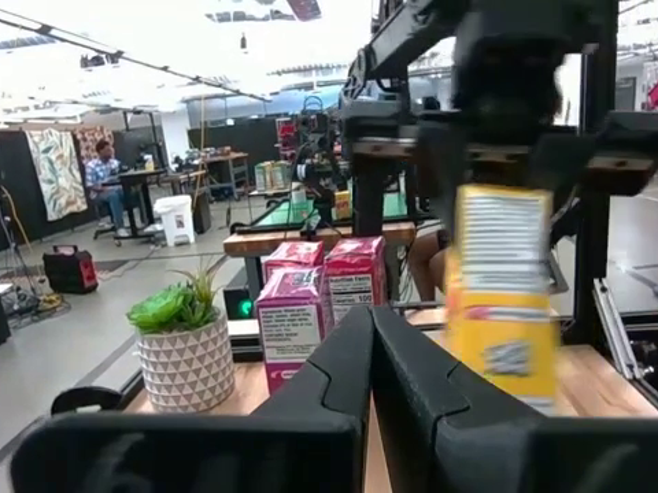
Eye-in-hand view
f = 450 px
As seen in the photo, which lies farther from the camera: the point at x=596, y=234 or the point at x=347, y=115?
Answer:
point at x=596, y=234
Length of the straight line joining the point at x=104, y=207 and the point at x=45, y=297 in meters?
Answer:
2.20
Depth reading at the point at x=104, y=207 in meters?
Answer:
5.86
Not the pixel distance, the real one: how far is the point at x=132, y=229 from the point at x=347, y=115 in meters?
Answer:
6.12
Is the point at x=262, y=89 more remote from the camera than the point at x=104, y=348? Yes or no?
Answer:
Yes
